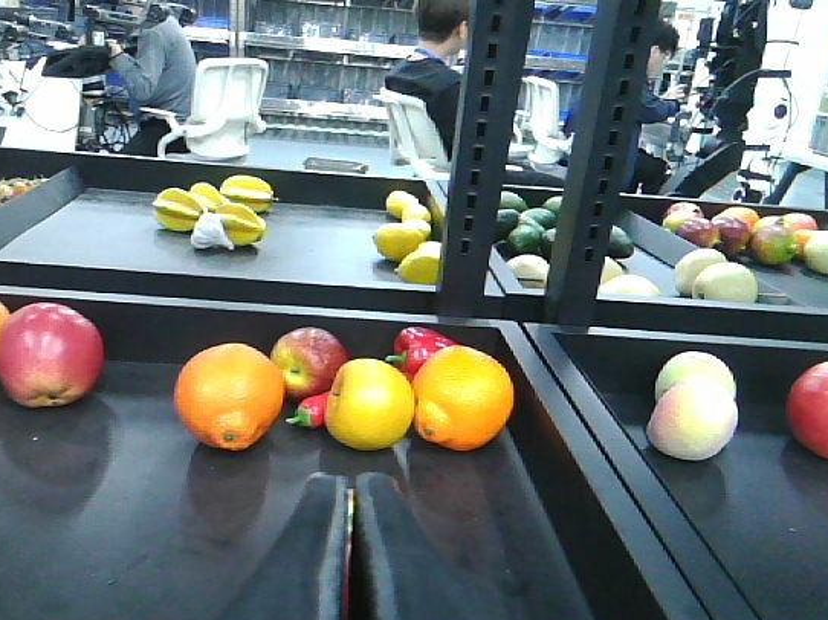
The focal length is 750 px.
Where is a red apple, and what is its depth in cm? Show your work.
Location: (49, 358)
Edges: (48, 303), (48, 405)
Size in pixels = 405 - 303 = 102 px
True size: about 9.6 cm
Distance from the camera = focal length * true size / size in pixels = 750 * 9.6 / 102 = 70.6 cm
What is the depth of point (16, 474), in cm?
62.3
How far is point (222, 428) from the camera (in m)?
0.644
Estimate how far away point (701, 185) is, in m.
2.570
